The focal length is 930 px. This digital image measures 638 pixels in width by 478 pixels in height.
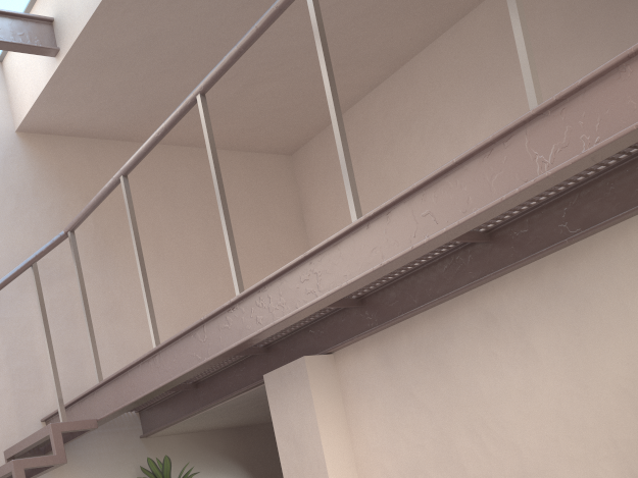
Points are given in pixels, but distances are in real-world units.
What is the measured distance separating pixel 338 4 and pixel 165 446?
10.2 feet

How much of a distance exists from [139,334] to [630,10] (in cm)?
375

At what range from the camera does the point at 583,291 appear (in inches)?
141

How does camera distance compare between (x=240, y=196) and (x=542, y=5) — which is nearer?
(x=542, y=5)

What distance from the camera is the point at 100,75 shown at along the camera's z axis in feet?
21.0

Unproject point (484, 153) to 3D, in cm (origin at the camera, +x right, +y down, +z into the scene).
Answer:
(51, -25, 305)

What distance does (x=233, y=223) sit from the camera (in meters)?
7.65

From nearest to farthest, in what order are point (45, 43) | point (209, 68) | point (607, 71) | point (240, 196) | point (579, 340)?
point (607, 71)
point (579, 340)
point (45, 43)
point (209, 68)
point (240, 196)

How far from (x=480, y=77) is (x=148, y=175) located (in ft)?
8.29

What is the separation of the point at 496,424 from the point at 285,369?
132 centimetres

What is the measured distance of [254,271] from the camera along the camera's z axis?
7.60 m

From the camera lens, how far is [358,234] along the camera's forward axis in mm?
3532

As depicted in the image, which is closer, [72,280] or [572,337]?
[572,337]

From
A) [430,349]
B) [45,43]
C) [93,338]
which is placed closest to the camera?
[430,349]

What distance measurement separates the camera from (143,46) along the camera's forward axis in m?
6.19

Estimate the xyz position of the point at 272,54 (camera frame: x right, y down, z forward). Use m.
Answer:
(-0.31, -1.16, 6.62)

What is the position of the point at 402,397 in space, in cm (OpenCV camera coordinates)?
(40, 73, 435)

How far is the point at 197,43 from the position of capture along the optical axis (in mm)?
6289

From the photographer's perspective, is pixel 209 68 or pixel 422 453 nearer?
pixel 422 453

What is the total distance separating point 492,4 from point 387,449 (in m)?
3.29

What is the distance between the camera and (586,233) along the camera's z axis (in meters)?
3.53

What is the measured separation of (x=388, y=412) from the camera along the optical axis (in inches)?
174

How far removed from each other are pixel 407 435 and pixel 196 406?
199 cm
